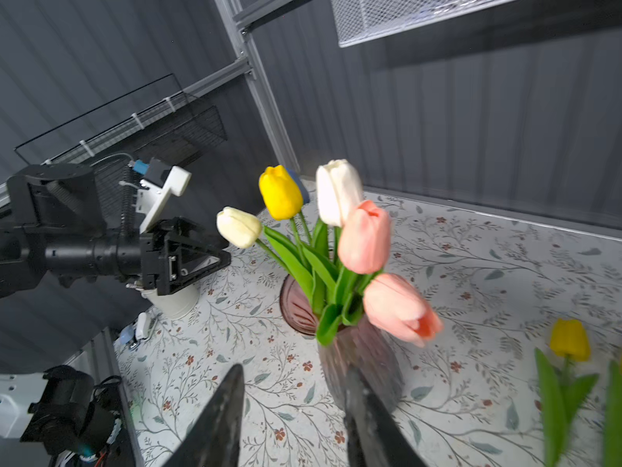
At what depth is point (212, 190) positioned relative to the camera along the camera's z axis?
794mm

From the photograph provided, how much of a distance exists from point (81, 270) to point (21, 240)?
61mm

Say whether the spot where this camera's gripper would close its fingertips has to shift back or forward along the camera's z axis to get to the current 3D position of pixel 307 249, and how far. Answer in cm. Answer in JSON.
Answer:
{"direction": "forward", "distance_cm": 15.4}

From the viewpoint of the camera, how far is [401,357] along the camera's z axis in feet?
1.32

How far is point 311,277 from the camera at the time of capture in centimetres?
26.3

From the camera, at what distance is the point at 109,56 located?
56.0 cm

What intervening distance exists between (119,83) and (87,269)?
0.51m

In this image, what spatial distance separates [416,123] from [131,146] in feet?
2.19

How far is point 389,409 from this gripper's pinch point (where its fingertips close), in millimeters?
313

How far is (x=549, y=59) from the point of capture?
38.1 cm

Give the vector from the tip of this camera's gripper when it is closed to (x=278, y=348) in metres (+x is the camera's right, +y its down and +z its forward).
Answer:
(-0.056, 0.145, 0.380)

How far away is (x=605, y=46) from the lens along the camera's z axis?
34.3cm

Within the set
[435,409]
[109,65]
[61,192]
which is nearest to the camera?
[61,192]

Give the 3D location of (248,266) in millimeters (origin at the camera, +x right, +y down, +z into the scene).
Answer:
(-164, 79, 668)

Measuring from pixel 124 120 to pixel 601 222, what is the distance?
3.150 ft

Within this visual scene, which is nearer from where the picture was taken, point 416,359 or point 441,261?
point 416,359

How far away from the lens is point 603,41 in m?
0.34

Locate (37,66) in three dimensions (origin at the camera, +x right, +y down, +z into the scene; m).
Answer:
(-0.551, -0.313, 0.487)

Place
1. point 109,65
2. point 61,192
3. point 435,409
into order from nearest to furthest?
point 61,192
point 435,409
point 109,65

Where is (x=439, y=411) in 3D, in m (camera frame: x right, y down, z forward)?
(0.161, 0.209, 0.343)

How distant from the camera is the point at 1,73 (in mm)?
458

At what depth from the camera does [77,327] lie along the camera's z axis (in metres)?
0.65

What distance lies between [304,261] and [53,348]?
77.5 centimetres

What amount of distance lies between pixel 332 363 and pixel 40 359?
77.2cm

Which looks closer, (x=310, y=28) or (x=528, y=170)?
(x=528, y=170)

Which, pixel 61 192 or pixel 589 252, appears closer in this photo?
pixel 61 192

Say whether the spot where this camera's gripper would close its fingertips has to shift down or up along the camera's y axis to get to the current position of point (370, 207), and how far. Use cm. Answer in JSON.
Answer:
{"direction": "up", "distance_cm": 6.5}
